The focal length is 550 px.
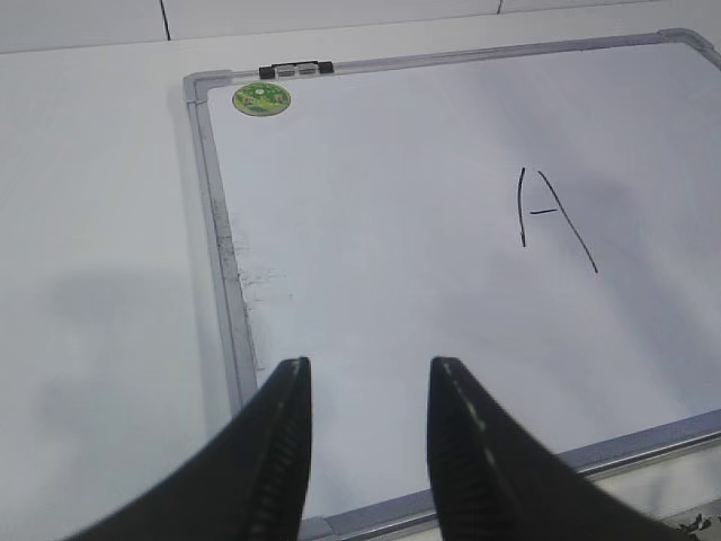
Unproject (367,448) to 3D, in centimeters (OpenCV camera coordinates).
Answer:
(0.4, 11.7, 33.0)

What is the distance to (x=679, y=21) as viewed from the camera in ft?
2.363

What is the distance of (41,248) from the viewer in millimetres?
413

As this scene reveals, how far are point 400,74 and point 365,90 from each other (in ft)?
0.166

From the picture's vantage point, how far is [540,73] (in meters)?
0.611

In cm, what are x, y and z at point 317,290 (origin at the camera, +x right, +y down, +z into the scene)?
(-3.2, 2.8, 40.2)

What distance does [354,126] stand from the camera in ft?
1.736

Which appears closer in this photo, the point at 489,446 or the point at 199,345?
the point at 489,446

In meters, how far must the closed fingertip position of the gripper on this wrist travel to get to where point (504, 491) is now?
0.052

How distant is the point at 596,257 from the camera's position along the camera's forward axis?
1.446 ft

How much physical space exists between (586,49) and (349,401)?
525 millimetres

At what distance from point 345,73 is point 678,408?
430 millimetres

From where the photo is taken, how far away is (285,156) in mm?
495

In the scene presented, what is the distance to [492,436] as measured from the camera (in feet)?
0.280

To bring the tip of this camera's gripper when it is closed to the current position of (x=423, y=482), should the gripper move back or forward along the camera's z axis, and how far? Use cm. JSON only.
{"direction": "forward", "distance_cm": 19.9}

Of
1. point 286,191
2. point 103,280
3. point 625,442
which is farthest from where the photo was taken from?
point 286,191

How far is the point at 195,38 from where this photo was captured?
0.615 metres

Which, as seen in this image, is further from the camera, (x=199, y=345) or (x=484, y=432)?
(x=199, y=345)

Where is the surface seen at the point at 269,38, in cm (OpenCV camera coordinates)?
(-10.2, -23.8, 62.5)

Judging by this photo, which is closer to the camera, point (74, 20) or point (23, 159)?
point (23, 159)

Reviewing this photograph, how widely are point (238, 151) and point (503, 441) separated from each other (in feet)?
1.469

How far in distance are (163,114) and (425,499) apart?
16.01 inches

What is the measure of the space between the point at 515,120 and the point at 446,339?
27.4 cm

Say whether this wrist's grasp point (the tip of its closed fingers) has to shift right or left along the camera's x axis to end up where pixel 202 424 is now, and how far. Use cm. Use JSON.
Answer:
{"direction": "left", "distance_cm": 9.7}

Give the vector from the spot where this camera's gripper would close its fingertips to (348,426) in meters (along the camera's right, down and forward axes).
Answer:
(-0.010, 0.071, 0.217)

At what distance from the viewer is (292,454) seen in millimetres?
93

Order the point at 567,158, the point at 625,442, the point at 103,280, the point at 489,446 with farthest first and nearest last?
the point at 567,158
the point at 103,280
the point at 625,442
the point at 489,446
